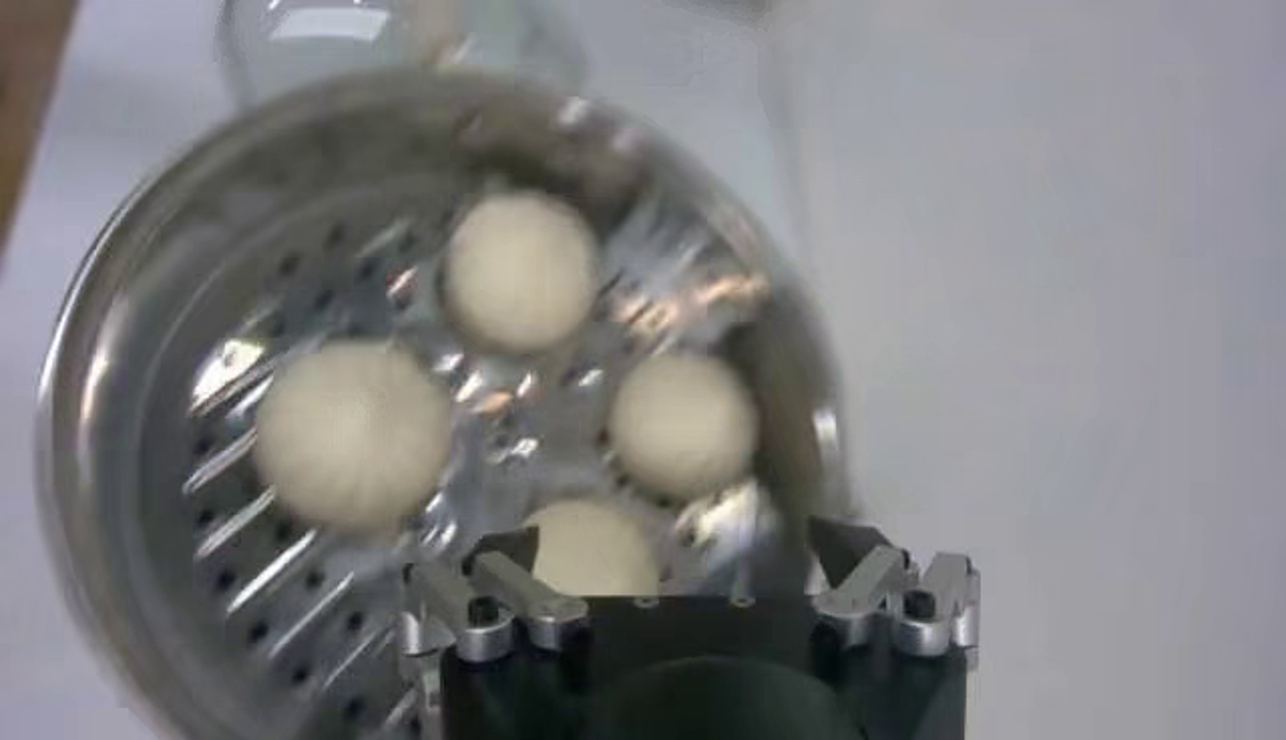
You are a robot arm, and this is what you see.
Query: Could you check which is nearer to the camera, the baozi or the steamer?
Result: The steamer.
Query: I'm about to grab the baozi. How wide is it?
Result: Approx. 72 mm.
